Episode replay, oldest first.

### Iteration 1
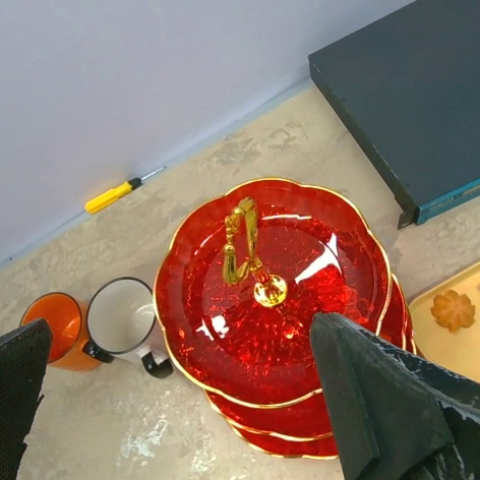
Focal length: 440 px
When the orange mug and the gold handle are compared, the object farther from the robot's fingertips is the orange mug.

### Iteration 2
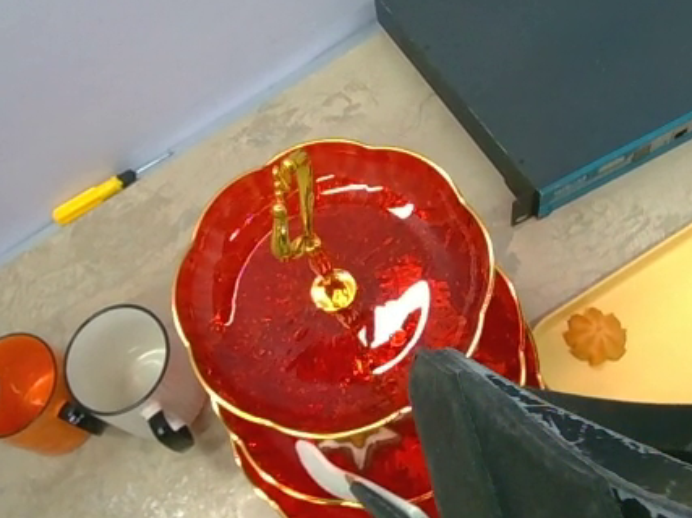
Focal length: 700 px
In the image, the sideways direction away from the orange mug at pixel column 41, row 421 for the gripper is right.
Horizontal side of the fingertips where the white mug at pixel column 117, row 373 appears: left
